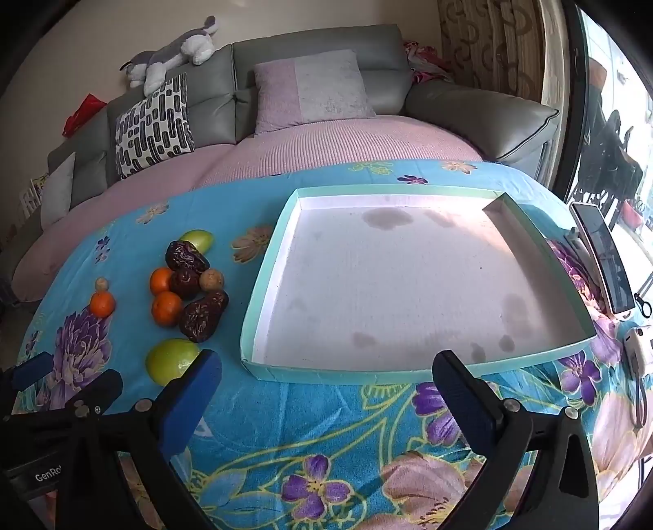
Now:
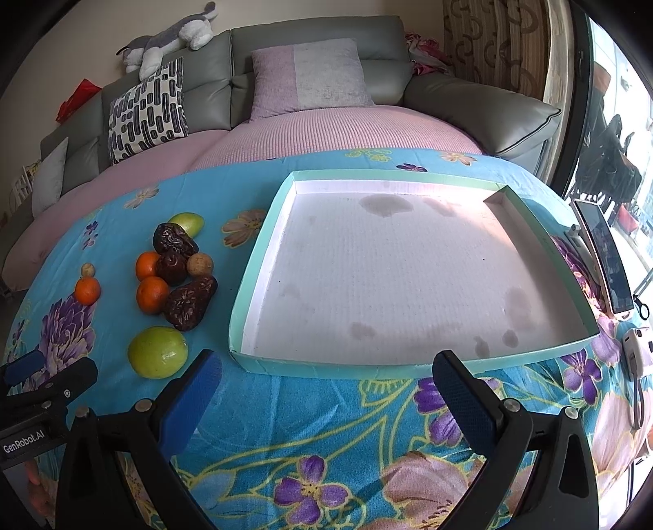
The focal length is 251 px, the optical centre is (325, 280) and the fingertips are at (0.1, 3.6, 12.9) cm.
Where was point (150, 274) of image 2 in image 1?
[164, 290]
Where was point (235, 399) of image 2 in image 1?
[247, 404]
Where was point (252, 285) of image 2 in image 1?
[261, 299]
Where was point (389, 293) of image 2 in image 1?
[390, 304]
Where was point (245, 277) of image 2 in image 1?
[255, 291]
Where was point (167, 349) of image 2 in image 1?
[183, 359]
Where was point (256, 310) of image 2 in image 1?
[265, 322]
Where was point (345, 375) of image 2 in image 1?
[348, 381]
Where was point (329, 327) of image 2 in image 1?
[333, 337]
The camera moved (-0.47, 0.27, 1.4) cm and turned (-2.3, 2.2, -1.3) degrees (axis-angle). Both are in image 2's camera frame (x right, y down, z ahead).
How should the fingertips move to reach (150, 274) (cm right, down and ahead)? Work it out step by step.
Same point in image 1: (164, 290)
Lens distortion: too large to triangulate
Depth by eye: about 20.5 cm
Right of the camera: about -17.3 cm
Down from the camera: about -0.6 cm
Offset = (right, down, depth) - fingertips = (-17.3, -0.6, 20.5) - (0.1, 3.6, 12.9) = (-17.4, -4.2, 7.6) cm
Between the fingers? no
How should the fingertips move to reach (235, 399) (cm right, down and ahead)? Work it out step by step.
Same point in image 1: (247, 404)
Lens distortion: too large to triangulate
Depth by eye: about 14.4 cm
Right of the camera: about -5.9 cm
Down from the camera: about 7.8 cm
Offset = (right, down, depth) - fingertips = (-5.9, 7.8, 14.4) - (0.1, 3.6, 12.9) = (-6.0, 4.2, 1.5) cm
Between the fingers? no
